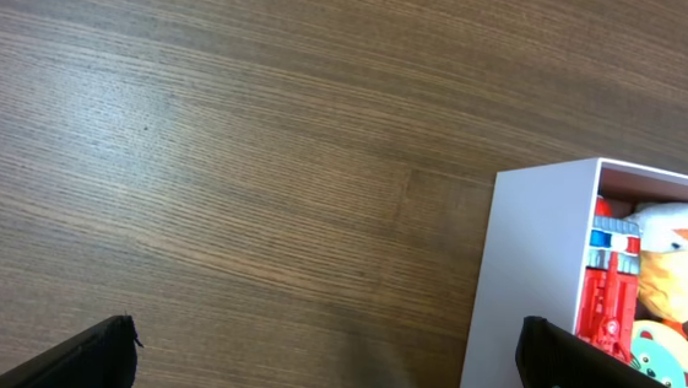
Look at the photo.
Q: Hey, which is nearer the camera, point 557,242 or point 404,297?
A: point 557,242
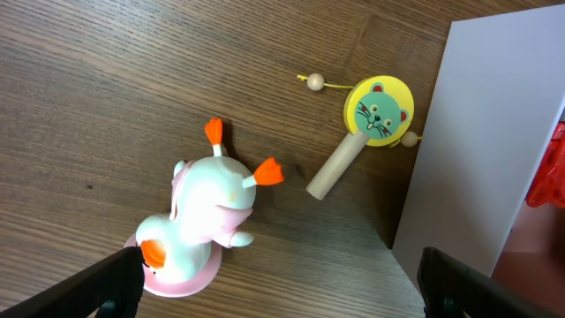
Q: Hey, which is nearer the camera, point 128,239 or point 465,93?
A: point 465,93
